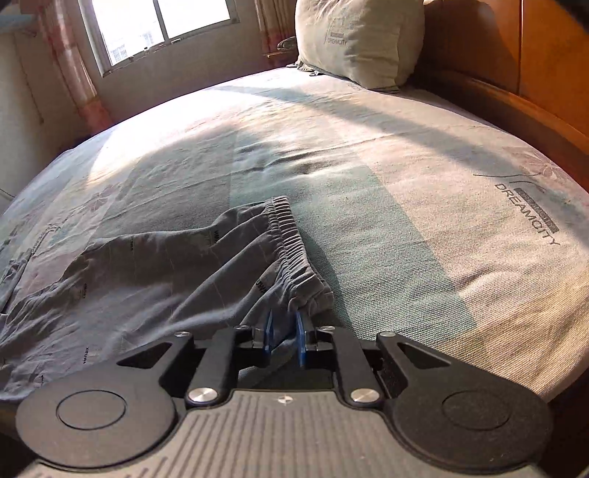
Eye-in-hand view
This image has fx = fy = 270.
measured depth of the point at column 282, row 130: 18 inches
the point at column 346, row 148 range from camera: 14 inches
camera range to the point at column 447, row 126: 14 inches
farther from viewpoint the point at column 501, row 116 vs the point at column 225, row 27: the point at column 225, row 27
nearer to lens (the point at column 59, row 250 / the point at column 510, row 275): the point at column 510, row 275
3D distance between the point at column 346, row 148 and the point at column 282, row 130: 6 inches
